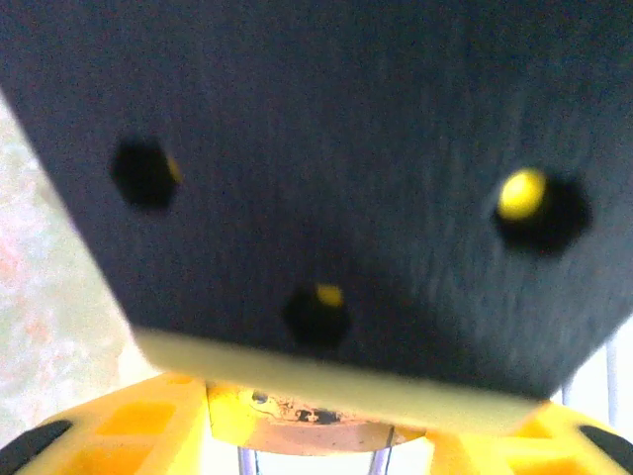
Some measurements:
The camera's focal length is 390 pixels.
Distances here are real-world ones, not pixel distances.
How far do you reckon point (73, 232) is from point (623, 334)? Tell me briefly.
The distance is about 0.367 m.
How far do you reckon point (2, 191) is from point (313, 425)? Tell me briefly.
The distance is about 0.274 m.
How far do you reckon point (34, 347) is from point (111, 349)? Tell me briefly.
The distance is about 0.046 m.
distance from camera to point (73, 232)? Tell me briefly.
It's about 0.247 m away.
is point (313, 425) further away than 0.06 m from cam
yes
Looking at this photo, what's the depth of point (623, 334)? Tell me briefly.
That's 0.257 m.
